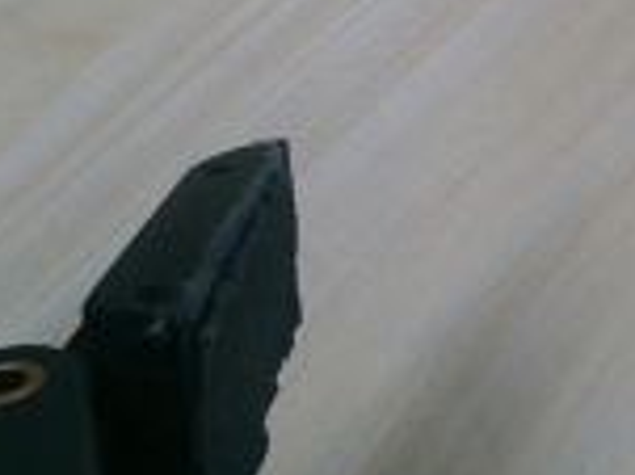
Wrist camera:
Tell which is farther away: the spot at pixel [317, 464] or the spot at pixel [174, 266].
the spot at pixel [317, 464]

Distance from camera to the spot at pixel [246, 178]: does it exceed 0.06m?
yes

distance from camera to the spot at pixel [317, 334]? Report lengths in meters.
about 0.164m

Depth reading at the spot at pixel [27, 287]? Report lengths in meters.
about 0.165m

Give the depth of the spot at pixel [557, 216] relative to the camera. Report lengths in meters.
about 0.179m

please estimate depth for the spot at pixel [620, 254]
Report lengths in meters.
about 0.176m

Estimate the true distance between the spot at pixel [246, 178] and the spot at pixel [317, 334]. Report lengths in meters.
about 0.075m

